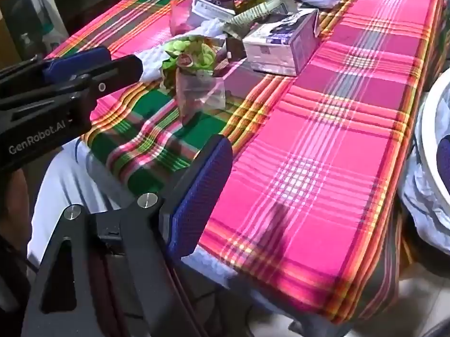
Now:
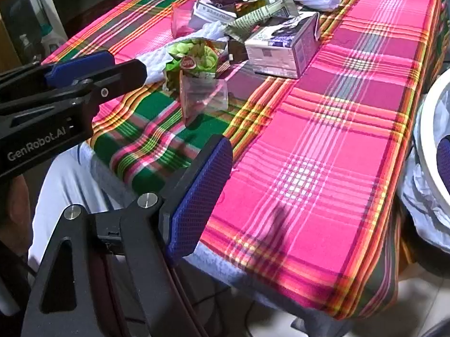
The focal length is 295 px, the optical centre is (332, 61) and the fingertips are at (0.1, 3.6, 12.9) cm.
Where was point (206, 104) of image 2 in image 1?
[204, 102]
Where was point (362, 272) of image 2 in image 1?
[361, 275]
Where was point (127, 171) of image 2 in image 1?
[123, 170]
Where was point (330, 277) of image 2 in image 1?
[327, 280]
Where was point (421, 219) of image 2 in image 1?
[422, 220]
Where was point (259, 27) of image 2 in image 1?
[257, 24]
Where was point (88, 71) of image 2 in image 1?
[85, 67]
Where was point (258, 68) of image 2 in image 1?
[257, 66]
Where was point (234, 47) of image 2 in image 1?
[233, 44]
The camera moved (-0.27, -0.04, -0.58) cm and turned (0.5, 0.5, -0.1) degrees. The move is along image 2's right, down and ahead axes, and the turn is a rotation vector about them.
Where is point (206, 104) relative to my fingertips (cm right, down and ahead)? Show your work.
Same point in image 1: (204, 102)
Lens distortion: too large to triangulate
Depth by eye ≈ 24.0 cm
Right of the camera ≈ -11.0 cm
Down from the camera ≈ 3.7 cm
From the fingertips = (right, down, depth) - fingertips = (-11.0, 3.7, 24.0) - (0.1, 3.6, 12.9) = (-11.1, 0.1, 11.1) cm
Between the fingers? no
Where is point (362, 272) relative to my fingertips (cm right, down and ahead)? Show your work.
Same point in image 1: (361, 275)
Lens distortion: too large to triangulate
Depth by eye ≈ 14.2 cm
Right of the camera ≈ 1.8 cm
Down from the camera ≈ 12.6 cm
From the fingertips = (right, down, depth) - fingertips = (1.8, 12.6, 14.2) - (0.1, 3.6, 12.9) = (1.7, 9.0, 1.3) cm
Between the fingers? no
